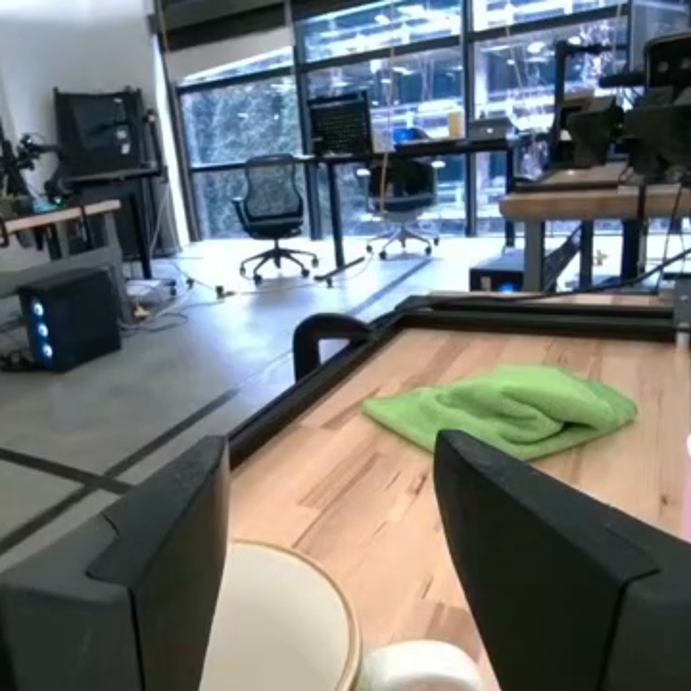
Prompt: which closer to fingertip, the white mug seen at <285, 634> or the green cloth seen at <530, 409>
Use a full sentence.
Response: When the white mug seen at <285, 634> and the green cloth seen at <530, 409> are compared by distance to the fingertips, the closer is the white mug.

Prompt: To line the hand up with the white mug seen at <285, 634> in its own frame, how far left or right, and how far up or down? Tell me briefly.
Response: Move 0.6 cm left and 8.6 cm down.

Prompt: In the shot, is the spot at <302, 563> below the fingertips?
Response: Yes.

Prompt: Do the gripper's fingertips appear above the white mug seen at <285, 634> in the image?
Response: Yes.

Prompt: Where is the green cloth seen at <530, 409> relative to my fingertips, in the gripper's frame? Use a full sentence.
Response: It's 18.3 cm right, 14.4 cm down and 32.6 cm forward in the gripper's frame.

